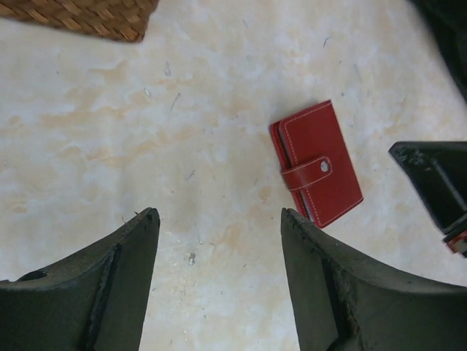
For a robot that picked up the wicker basket at column 114, row 20, which way would it carry it to reach the red card holder at column 317, row 172, left or right in the frame?
Right.
Which vertical direction in the frame gets the red card holder at column 317, row 172 over to the wicker basket at column 114, row 20?
Up.
